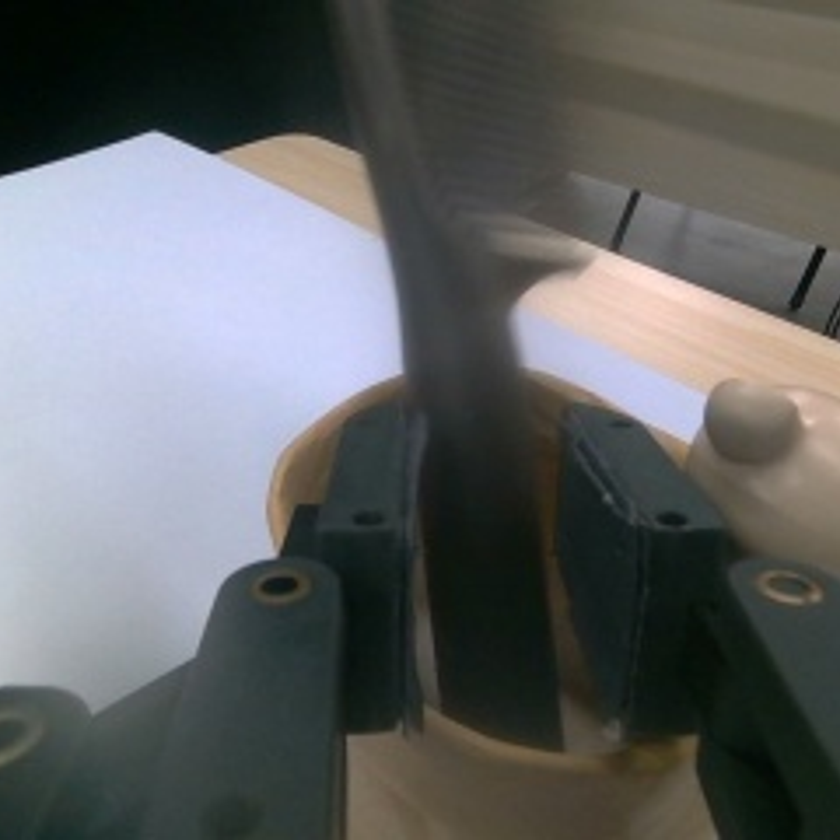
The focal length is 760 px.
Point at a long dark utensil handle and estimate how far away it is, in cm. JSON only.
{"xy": [477, 498], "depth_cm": 9.4}
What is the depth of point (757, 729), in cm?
6.1
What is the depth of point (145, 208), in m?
0.368
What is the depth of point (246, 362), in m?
0.267
